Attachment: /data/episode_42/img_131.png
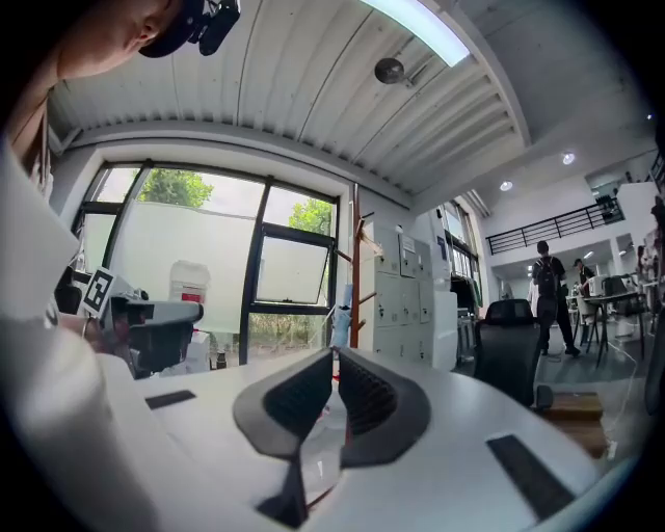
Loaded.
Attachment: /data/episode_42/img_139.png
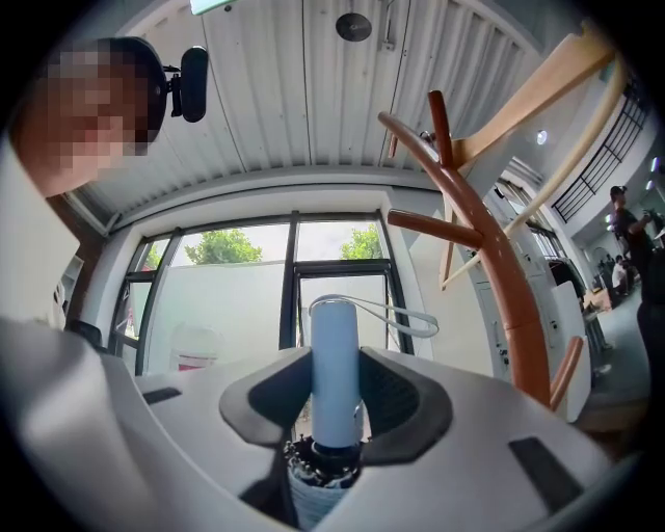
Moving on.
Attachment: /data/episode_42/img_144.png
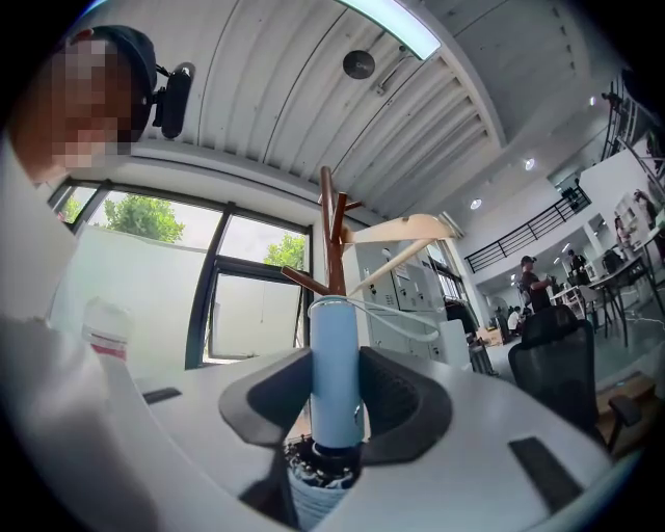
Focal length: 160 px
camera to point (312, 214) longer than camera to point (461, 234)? No
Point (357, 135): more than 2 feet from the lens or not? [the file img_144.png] Yes
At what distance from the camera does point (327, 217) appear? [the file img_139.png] About 5.8 feet
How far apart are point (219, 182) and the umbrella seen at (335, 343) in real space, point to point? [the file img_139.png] About 7.1 feet
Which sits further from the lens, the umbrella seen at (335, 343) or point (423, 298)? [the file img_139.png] Point (423, 298)
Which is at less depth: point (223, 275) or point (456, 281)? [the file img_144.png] Point (223, 275)
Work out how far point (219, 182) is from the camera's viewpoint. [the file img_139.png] About 4.8 feet
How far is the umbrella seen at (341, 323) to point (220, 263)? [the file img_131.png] About 4.9 feet
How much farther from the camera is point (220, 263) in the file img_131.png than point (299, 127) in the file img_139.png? 0.9 feet
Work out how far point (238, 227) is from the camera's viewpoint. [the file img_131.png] About 5.2 feet
